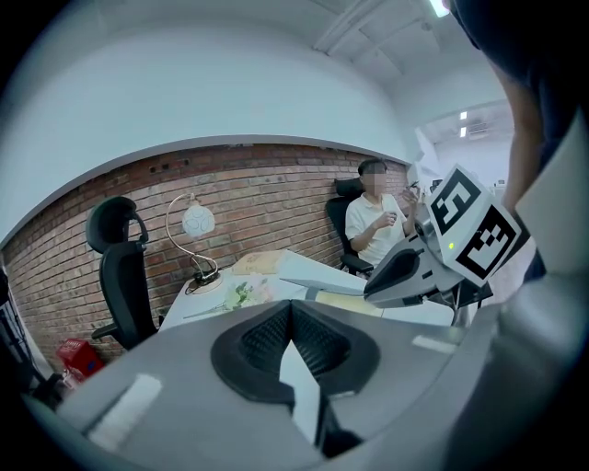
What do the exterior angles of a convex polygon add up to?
They always add up to 360 degrees, taking one at each corner.
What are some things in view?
Lamp, office chairs, desk, seated person, brick wall, black-and-white markers
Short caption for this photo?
Gripper view of an office desk
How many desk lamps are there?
One
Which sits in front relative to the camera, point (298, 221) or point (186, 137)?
point (186, 137)
